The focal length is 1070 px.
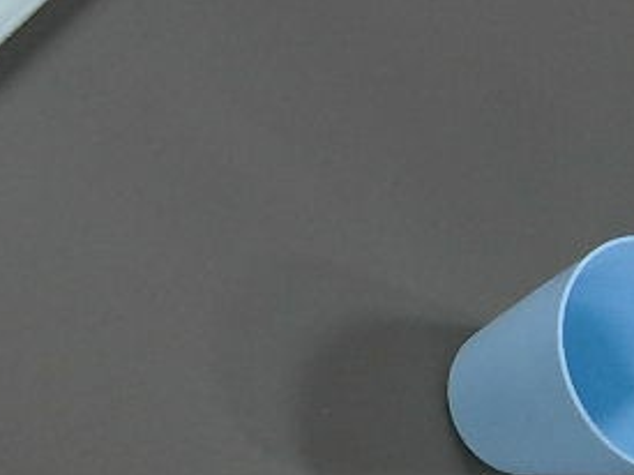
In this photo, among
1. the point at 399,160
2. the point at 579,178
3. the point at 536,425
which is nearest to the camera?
the point at 536,425

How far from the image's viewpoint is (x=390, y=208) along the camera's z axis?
0.43 m

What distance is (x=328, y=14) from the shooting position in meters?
0.44

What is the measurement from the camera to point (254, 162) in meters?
0.41

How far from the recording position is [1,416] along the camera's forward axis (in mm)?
336

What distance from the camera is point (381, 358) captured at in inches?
15.83

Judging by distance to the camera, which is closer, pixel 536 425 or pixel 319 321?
pixel 536 425

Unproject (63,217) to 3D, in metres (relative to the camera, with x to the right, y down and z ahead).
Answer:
(-0.088, -0.007, 0.367)

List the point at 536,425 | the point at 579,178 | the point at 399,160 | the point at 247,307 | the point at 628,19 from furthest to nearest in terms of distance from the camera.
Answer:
1. the point at 628,19
2. the point at 579,178
3. the point at 399,160
4. the point at 247,307
5. the point at 536,425

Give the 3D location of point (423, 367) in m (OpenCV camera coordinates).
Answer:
(0.039, 0.049, 0.408)

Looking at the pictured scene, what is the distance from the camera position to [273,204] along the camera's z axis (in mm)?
404

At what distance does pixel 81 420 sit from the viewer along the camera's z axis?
34.6cm

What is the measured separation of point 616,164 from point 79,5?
23.7 centimetres

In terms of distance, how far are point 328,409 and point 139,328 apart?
75 millimetres

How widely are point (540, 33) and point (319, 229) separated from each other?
0.15 m

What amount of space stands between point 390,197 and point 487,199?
4.4 cm

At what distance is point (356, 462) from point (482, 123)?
157mm

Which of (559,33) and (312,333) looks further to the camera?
(559,33)

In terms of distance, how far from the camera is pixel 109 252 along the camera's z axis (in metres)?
0.37

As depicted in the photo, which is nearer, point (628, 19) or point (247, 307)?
point (247, 307)

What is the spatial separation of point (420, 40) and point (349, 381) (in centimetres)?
15.2

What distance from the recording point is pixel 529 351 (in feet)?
1.16

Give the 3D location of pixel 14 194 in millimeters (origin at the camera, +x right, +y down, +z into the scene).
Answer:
(-104, -15, 363)
